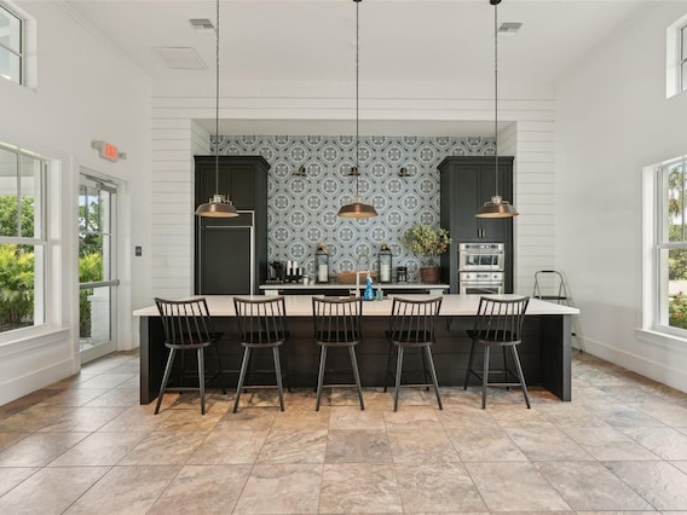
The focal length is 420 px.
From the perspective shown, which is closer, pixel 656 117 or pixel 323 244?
pixel 656 117

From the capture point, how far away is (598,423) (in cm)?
304

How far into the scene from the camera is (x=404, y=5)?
407 centimetres

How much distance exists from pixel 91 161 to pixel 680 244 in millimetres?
5922

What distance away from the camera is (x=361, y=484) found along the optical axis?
7.46 ft

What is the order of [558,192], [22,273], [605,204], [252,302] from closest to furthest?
[252,302] → [22,273] → [605,204] → [558,192]

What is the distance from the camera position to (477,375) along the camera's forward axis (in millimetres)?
3576

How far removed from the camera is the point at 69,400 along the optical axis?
11.8 ft

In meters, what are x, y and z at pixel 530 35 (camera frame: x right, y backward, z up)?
(2.04, -4.57, 2.41)

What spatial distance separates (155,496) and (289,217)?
476cm

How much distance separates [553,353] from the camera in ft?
12.1

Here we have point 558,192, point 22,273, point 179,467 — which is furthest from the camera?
point 558,192

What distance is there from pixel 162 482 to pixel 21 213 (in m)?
2.93

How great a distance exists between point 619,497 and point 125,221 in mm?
5547

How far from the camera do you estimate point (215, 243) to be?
585 centimetres

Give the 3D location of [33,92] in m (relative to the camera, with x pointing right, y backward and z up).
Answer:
(-2.73, -3.81, 1.45)

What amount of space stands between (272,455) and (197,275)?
147 inches

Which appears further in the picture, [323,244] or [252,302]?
[323,244]

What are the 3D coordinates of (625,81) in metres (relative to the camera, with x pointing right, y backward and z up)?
(2.97, -4.39, 1.85)

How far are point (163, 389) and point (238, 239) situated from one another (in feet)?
9.20

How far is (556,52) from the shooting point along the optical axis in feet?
16.2

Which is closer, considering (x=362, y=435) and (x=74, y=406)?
(x=362, y=435)

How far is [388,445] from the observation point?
2722 mm
